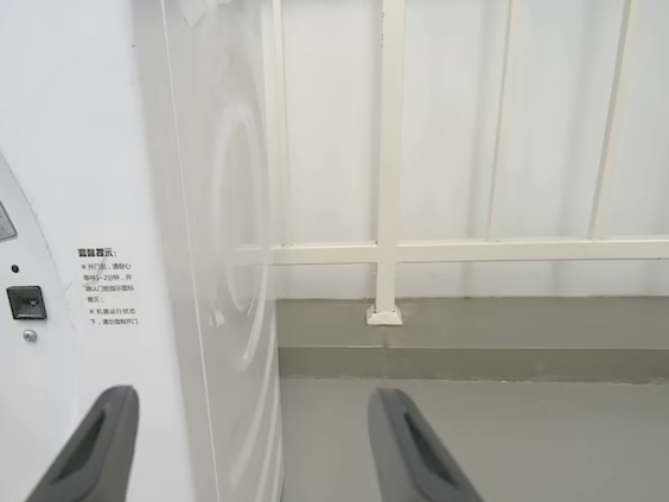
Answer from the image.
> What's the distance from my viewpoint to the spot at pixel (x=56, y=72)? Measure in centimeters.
27.6 centimetres
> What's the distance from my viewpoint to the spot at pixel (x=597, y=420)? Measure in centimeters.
105.4 centimetres
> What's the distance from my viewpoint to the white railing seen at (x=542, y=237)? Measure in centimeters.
121.3 centimetres
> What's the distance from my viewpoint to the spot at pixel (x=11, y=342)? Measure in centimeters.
34.1 centimetres
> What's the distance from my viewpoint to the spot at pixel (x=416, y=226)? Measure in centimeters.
125.3 centimetres
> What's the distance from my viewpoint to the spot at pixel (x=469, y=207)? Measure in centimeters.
124.4 centimetres
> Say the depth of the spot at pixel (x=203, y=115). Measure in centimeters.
38.8 centimetres
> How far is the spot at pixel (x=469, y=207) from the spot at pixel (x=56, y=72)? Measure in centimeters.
104.6 centimetres
